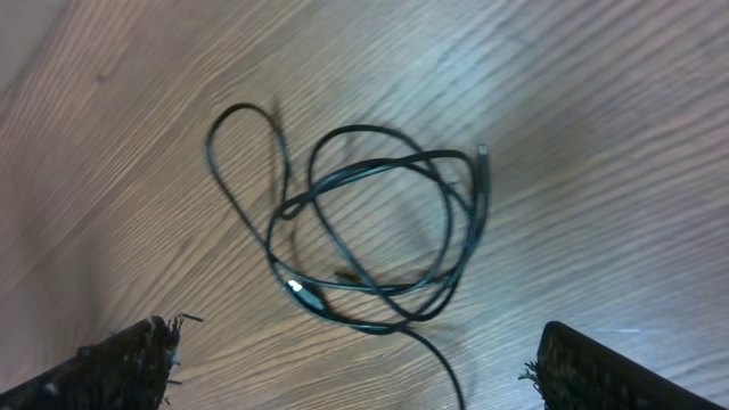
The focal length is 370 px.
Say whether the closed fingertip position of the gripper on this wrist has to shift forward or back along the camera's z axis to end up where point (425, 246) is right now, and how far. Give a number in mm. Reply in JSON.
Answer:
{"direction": "forward", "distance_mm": 208}

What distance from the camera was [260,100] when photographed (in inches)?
12.55

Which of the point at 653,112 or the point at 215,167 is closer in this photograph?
the point at 653,112

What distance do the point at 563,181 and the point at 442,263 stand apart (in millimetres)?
109

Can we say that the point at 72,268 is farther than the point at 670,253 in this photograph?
Yes

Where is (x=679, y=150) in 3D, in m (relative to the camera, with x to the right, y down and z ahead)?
(0.205, -0.034, 0.235)

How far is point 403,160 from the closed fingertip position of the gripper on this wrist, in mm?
211

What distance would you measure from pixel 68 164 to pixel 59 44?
0.411ft

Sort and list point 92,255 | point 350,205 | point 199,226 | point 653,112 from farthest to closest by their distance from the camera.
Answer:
point 92,255 > point 199,226 > point 350,205 > point 653,112

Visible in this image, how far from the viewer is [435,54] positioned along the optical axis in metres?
0.267

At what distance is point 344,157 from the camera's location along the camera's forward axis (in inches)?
12.08

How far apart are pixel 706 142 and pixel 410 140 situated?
18.8cm

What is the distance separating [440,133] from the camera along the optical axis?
27.9 cm

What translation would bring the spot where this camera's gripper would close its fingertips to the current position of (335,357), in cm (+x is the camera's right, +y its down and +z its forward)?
(-2.5, 11.4, 26.2)

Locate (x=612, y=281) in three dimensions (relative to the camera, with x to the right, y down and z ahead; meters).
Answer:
(0.182, 0.057, 0.266)

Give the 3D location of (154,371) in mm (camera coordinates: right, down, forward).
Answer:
(-48, 39, 86)

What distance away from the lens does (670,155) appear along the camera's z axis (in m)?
0.237

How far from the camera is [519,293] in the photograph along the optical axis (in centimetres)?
28.8

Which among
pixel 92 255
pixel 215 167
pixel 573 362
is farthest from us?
pixel 92 255

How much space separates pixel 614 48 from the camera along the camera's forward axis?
0.233m

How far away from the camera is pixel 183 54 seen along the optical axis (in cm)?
33.1

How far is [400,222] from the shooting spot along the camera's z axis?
30.5cm

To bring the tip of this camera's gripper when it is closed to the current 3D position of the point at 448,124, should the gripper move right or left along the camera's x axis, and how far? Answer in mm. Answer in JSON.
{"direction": "right", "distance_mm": 65}

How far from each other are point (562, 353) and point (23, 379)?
29.43 inches

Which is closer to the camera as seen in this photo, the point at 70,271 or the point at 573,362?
the point at 573,362

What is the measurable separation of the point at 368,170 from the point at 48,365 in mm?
554

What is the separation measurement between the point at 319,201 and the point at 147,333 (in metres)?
0.243
